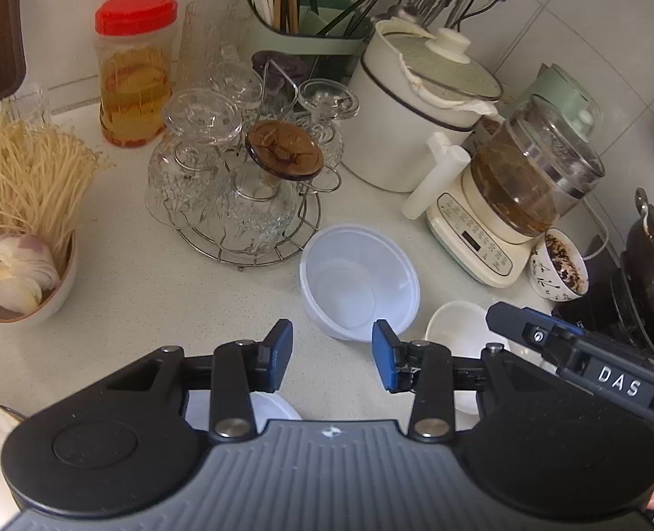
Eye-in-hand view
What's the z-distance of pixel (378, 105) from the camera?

Around 34.3 cm.

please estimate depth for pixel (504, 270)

The depth is 39.9 cm.

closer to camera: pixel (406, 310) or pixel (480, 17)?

Closer: pixel (406, 310)

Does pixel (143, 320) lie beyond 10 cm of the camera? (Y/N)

Y

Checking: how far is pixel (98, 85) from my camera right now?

Depth: 32.5 cm.

